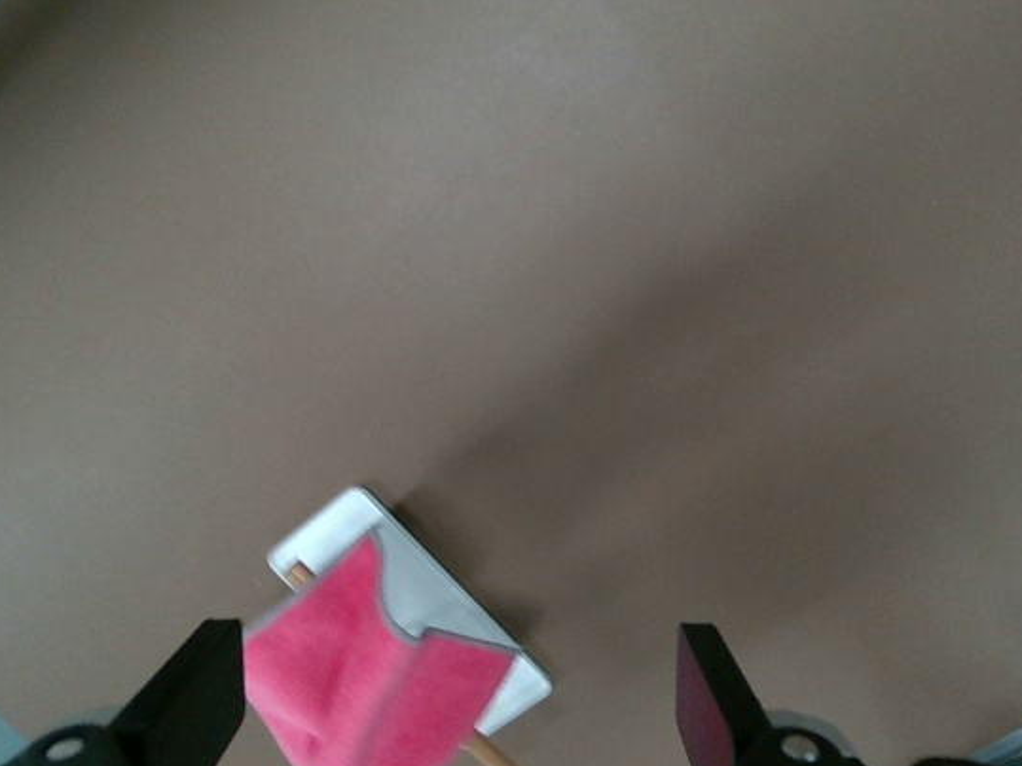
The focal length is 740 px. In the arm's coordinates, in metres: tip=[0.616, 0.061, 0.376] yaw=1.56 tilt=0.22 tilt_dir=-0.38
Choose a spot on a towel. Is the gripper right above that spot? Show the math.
Towel: at (361, 698)
Where the gripper would land: (537, 289)
Offset right in the image ≈ -0.106 m
Offset up in the image ≈ -0.231 m
Image right, in the arm's axes = (cos(yaw), sin(yaw)) = (cos(1.56), sin(1.56)) = (0.011, 1.000)
Image up, in the arm's axes = (-sin(yaw), cos(yaw)) = (-1.000, 0.011)
Move = offset right × image right + offset up × image up = -0.106 × (0.011, 1.000) + (-0.231) × (-1.000, 0.011) = (0.230, -0.109) m
Target = tip + move = (0.616, 0.061) + (0.230, -0.109) = (0.846, -0.048) m
Distance to move = √(0.230² + (-0.109)²) = 0.255 m
Lined up (within 0.02 m)? 0.255 ≥ 0.02, so no
